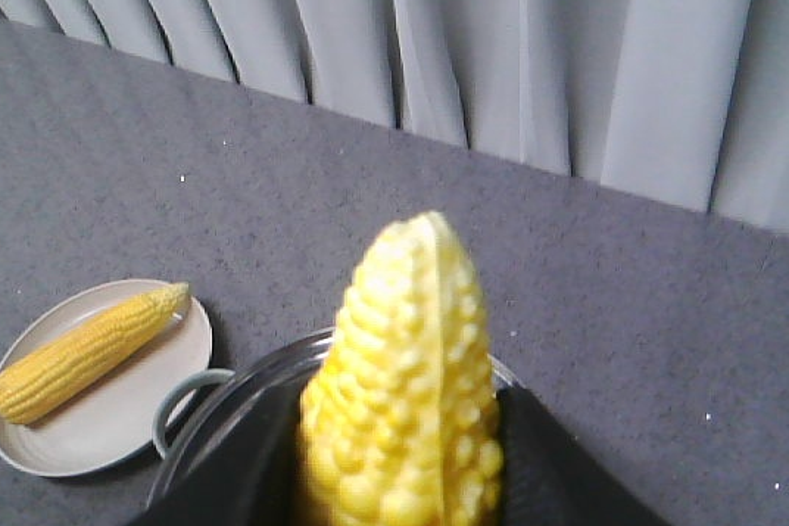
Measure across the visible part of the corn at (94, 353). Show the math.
Real size ≈ 4.5 cm
Opposite edges: (78, 327), (106, 372)
Size in the image = √((106 − 78)² + (372 − 327)²) = 53 px
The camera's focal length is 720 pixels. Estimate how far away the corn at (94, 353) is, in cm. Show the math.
Depth = focal length × real size / size in the image = 720 × 4.5 / 53 = 61.1 cm
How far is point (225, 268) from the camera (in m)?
0.71
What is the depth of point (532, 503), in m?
0.09
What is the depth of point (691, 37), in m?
0.54
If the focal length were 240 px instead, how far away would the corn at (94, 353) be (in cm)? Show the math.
Depth = focal length × real size / size in the image = 240 × 4.5 / 53 = 20.4 cm
